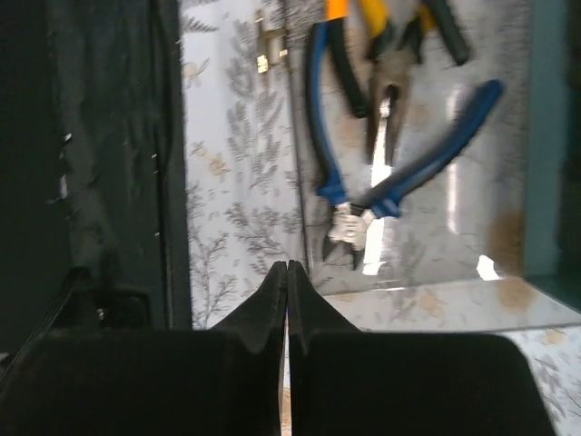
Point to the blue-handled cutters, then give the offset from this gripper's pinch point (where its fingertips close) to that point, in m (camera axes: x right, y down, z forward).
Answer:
[399, 182], offset (0.071, -0.045, 0.079)

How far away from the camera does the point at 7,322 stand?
260mm

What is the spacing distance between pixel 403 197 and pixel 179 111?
0.156m

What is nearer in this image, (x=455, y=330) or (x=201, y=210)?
(x=201, y=210)

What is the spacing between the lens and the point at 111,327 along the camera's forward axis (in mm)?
259

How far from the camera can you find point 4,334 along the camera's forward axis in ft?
0.859

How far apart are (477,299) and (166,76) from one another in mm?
269

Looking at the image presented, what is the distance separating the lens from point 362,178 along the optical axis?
0.244 metres

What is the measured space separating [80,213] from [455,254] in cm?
26.7

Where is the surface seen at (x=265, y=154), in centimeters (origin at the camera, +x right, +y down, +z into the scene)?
(-1.7, -4.5, 24.0)

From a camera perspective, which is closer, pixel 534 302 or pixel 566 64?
pixel 566 64

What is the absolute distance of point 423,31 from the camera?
0.212 metres

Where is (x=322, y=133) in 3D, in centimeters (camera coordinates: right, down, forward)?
(2.0, -5.6, 22.7)

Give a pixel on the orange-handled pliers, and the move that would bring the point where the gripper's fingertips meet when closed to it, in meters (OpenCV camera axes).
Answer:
(385, 95), offset (0.060, -0.097, 0.071)

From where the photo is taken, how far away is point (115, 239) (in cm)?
25.0

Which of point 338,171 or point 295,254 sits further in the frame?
point 295,254

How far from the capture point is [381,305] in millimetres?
264

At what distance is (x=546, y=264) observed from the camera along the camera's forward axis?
25.8 cm

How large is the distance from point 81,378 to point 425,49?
256mm
